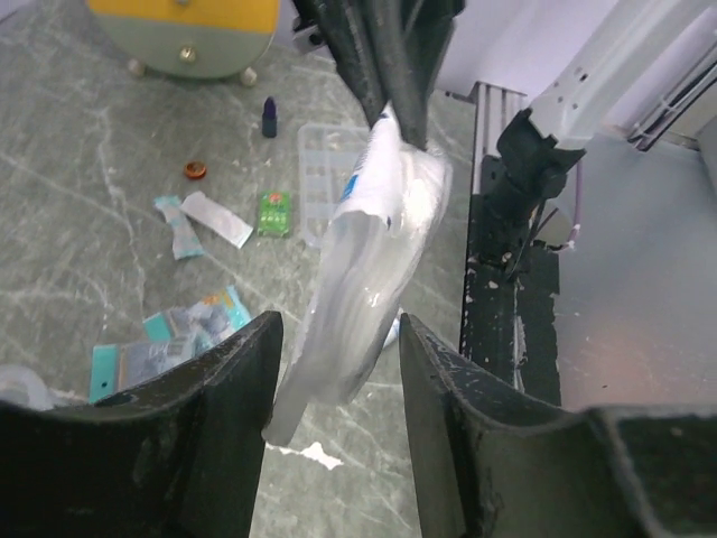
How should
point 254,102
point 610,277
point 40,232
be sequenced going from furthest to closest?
1. point 254,102
2. point 610,277
3. point 40,232

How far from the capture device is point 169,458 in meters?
0.06

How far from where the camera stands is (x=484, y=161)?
25.71 inches

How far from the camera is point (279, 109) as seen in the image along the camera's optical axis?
64.1 centimetres

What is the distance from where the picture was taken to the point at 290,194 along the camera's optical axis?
55.9 cm

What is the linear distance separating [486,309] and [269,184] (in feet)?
1.02

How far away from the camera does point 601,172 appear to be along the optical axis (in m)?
0.70

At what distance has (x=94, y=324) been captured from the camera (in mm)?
427

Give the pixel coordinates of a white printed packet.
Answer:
(370, 269)

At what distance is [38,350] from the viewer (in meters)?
0.41

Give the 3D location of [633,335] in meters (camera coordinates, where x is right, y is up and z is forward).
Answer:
(0.342, -0.079, 0.538)

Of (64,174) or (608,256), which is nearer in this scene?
(64,174)

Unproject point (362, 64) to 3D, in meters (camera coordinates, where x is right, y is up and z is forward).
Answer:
(0.002, 0.065, 0.137)

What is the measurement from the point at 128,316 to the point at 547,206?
0.55 meters

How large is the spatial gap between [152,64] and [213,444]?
647 mm

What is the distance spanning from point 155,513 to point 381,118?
0.12 m

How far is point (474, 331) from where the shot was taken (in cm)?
50.2

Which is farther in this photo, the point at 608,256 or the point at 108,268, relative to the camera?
the point at 608,256
